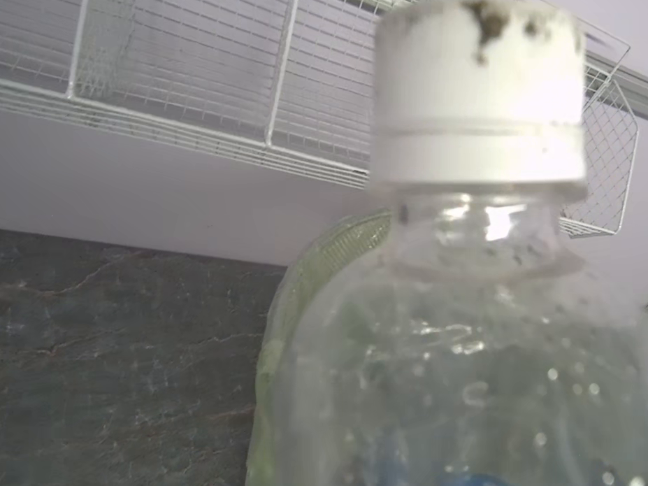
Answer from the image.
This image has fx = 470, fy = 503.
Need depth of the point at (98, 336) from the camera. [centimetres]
~57.5 centimetres
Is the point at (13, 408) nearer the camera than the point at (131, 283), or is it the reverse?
the point at (13, 408)
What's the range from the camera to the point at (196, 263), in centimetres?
~65.8 centimetres
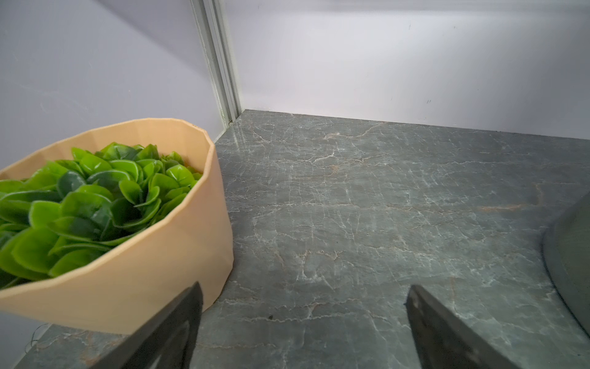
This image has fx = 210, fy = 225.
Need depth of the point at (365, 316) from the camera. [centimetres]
~17.9 centimetres
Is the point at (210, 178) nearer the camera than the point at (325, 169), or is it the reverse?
the point at (210, 178)
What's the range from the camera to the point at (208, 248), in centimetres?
~14.4 centimetres
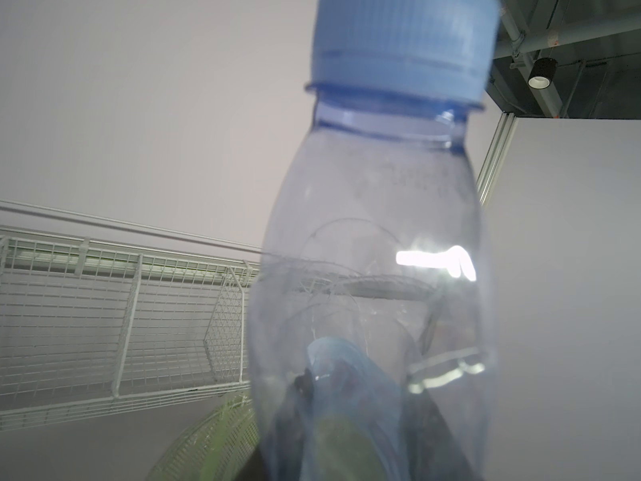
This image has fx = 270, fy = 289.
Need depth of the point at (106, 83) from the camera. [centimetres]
~33.6 centimetres
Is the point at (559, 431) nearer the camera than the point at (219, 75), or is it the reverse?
the point at (219, 75)
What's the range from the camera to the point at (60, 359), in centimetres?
~39.8 centimetres
